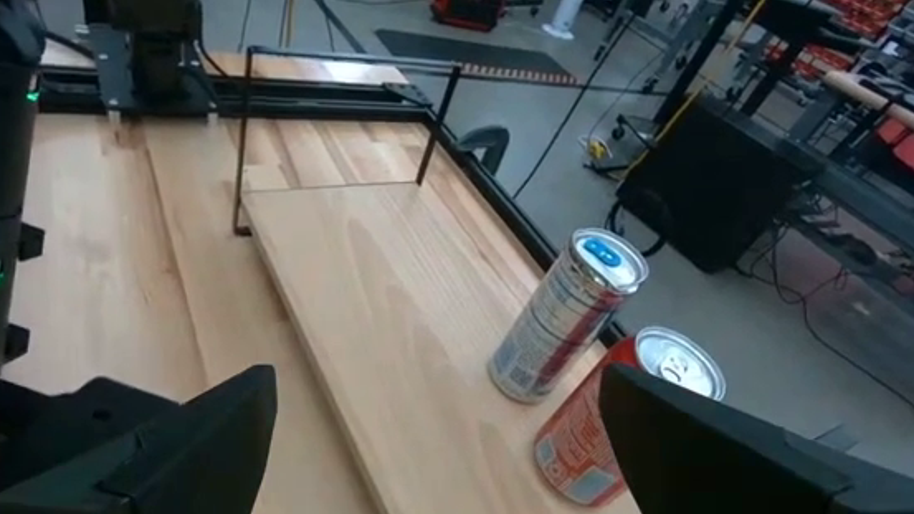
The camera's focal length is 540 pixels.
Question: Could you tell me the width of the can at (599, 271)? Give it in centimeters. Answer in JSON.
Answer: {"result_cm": 5}

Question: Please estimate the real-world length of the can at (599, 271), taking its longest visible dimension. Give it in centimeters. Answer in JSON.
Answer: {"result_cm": 14}

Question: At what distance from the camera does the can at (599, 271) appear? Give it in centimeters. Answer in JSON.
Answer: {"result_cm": 32}

